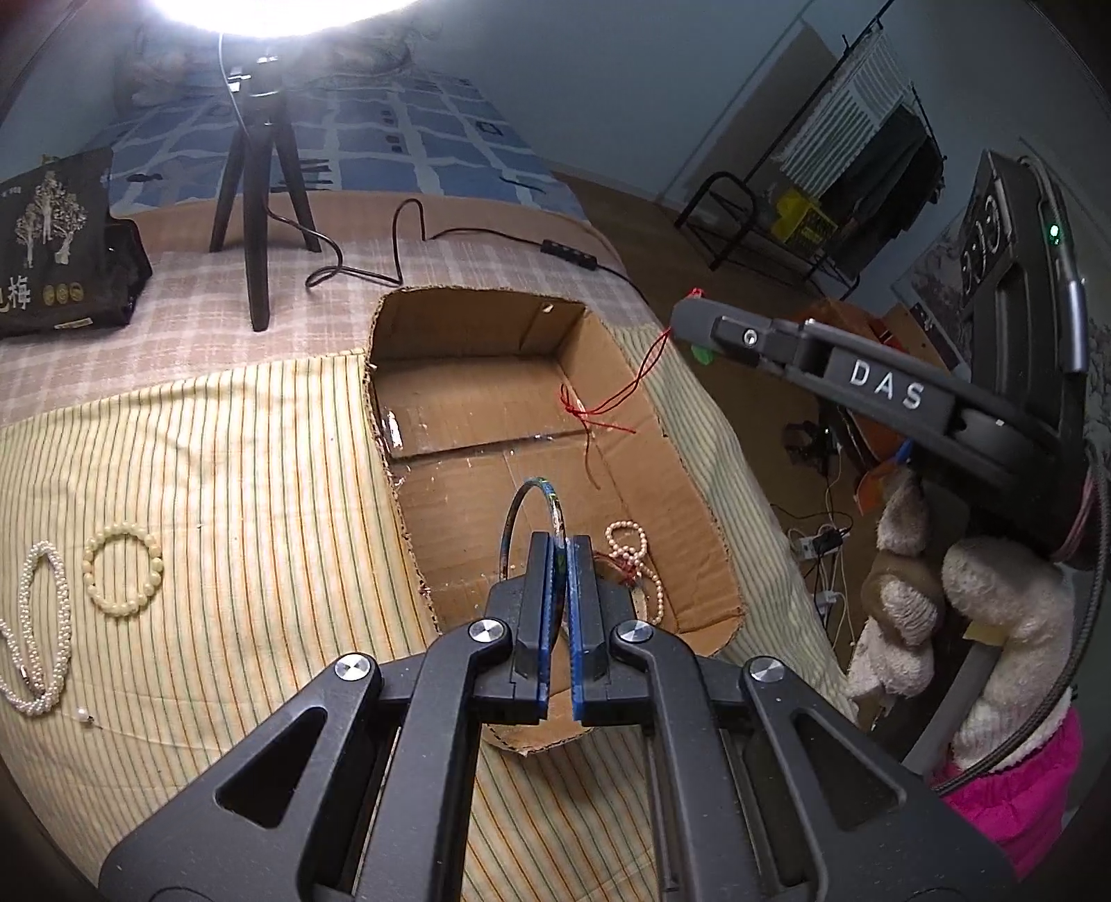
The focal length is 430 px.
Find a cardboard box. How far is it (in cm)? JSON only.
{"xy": [469, 370], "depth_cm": 31.4}
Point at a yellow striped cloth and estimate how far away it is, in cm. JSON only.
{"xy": [256, 474], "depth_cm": 21.0}
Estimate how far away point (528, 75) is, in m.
1.16
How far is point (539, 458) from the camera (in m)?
0.30
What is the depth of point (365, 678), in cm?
6.3
